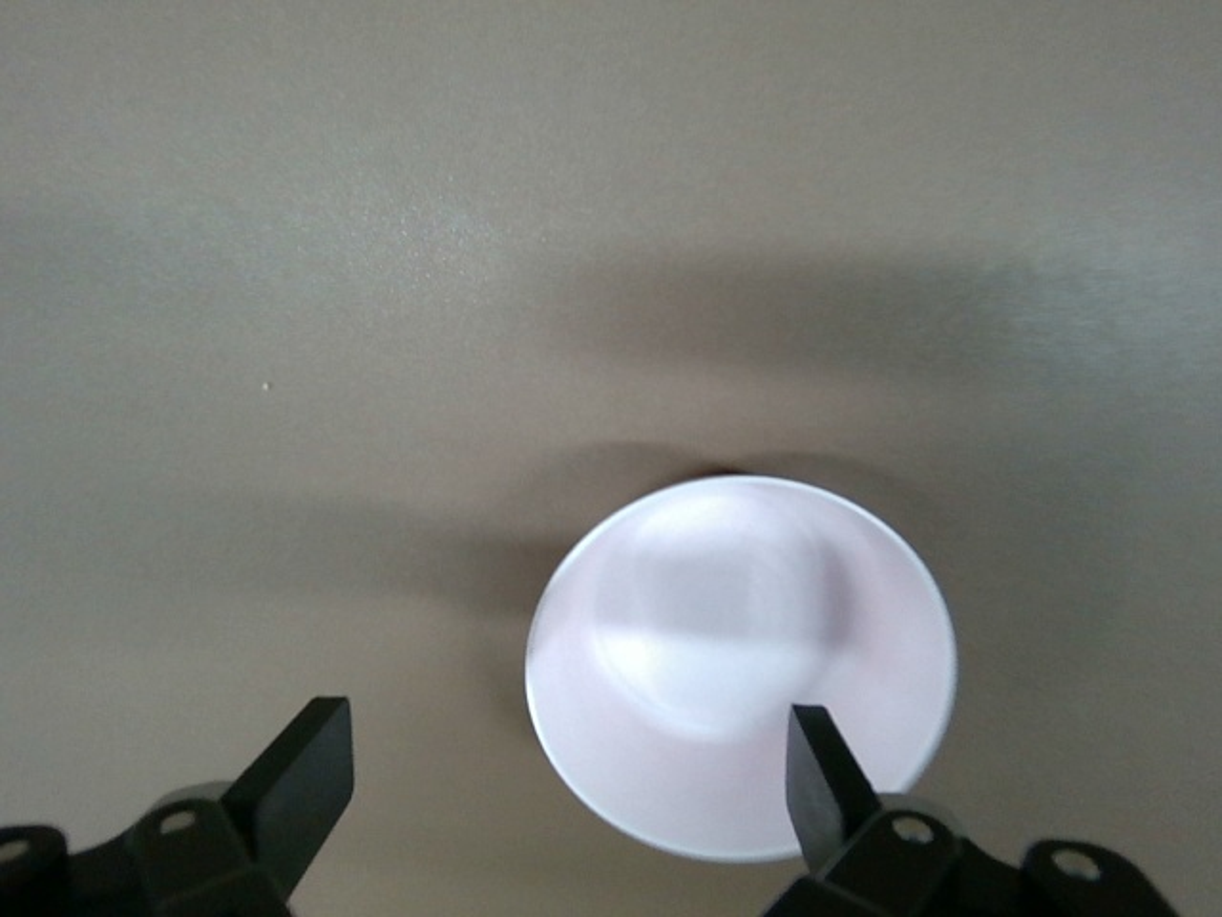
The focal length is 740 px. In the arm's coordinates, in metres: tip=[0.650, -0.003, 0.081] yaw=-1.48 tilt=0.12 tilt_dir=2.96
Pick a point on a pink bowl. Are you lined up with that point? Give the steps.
Pink bowl: pixel (739, 660)
Where the gripper would land: (592, 611)
Gap right in the image: about 0.049 m
Gap up in the image: about -0.021 m
Image right, in the arm's axes = (cos(yaw), sin(yaw)) = (cos(-1.48), sin(-1.48)) = (0.091, -0.996)
Image up, in the arm's axes = (-sin(yaw), cos(yaw)) = (0.996, 0.091)
Move = gap right * image right + gap up * image up = 0.049 * (0.091, -0.996) + (-0.021) * (0.996, 0.091) = (-0.016, -0.051) m
Target = tip + move = (0.650, -0.003) + (-0.016, -0.051) = (0.634, -0.054) m
Length of the move = sqrt((-0.016)^2 + (-0.051)^2) = 0.053 m
Lined up (within 0.02 m)? 0.053 >= 0.02, so no
